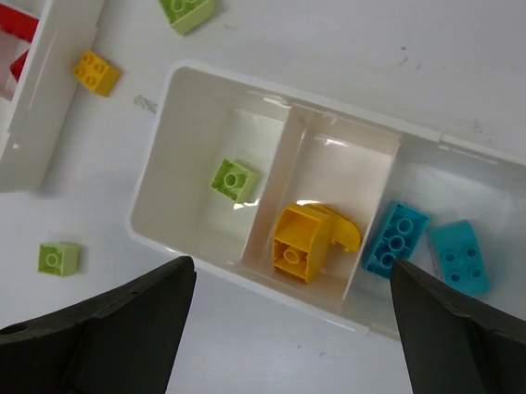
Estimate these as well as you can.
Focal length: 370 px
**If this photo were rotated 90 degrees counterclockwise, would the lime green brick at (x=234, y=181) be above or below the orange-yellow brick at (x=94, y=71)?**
above

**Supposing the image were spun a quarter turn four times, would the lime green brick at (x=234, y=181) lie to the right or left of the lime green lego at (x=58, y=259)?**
right

